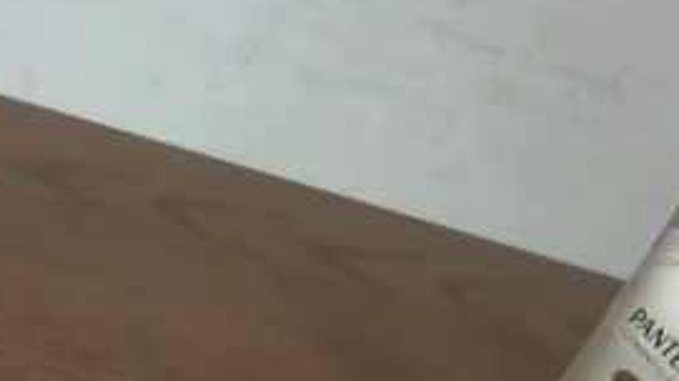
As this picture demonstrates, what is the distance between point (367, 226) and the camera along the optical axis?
2.049 ft

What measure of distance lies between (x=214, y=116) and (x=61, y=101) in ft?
0.375

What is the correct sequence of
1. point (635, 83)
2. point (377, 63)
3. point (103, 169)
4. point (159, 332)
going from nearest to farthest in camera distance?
1. point (159, 332)
2. point (103, 169)
3. point (377, 63)
4. point (635, 83)

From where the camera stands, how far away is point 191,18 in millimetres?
577

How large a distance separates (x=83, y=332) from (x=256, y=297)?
12.2cm

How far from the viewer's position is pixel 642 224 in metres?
0.717

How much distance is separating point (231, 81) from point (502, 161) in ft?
0.719

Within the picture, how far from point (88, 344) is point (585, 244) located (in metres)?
0.469

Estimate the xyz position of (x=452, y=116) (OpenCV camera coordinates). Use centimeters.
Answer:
(8.0, -5.3, 64.5)

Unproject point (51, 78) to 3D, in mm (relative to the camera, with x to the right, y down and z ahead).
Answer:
(-210, -83, 579)

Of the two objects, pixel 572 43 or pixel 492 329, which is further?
pixel 572 43

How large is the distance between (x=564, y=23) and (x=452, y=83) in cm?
8.4

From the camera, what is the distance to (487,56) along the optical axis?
0.628 m

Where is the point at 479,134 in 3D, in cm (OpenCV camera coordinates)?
(10.1, -4.1, 65.6)

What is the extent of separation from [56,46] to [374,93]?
0.234 m

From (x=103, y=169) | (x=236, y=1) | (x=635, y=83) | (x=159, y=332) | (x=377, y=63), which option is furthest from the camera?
(x=635, y=83)

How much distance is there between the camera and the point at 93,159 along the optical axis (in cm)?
54.5

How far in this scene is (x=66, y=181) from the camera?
50.0cm

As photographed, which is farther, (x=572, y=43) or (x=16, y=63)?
(x=572, y=43)

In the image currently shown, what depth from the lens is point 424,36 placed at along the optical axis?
613mm

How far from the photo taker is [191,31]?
1.906ft

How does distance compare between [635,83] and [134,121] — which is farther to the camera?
[635,83]

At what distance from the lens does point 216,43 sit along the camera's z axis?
589 mm
